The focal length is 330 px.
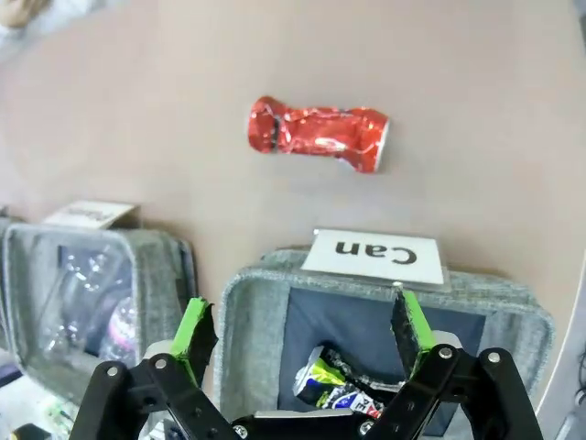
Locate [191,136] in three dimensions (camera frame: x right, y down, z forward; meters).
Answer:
(-0.113, -0.100, 0.350)

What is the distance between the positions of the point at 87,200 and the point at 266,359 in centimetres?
31.7

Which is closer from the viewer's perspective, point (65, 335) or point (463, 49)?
point (463, 49)

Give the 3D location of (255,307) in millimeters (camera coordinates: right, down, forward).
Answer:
(-39, 82, 329)

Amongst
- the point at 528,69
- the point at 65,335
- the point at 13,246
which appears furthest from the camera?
the point at 65,335

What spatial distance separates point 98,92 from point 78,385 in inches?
15.98

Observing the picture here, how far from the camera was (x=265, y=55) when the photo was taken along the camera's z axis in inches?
12.66

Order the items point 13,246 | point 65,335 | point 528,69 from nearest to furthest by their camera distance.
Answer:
point 528,69 < point 13,246 < point 65,335

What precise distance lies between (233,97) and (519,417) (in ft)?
1.16

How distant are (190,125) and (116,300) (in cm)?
24.3

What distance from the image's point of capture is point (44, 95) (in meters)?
0.41

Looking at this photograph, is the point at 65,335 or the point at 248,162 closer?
the point at 248,162

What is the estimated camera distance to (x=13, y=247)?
0.36 meters

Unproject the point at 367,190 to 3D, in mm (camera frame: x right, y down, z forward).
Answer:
(70, -34, 310)

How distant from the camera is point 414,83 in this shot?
28.8 cm

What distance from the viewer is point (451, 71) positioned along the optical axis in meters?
0.28

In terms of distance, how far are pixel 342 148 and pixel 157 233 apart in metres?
0.21

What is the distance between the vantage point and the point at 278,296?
0.33m

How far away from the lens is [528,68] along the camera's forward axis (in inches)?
10.01

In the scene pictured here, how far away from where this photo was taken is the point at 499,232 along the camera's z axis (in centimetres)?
28.1

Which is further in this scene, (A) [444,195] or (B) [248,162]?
(B) [248,162]

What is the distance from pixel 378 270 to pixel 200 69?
287 millimetres

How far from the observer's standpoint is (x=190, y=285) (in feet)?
1.15
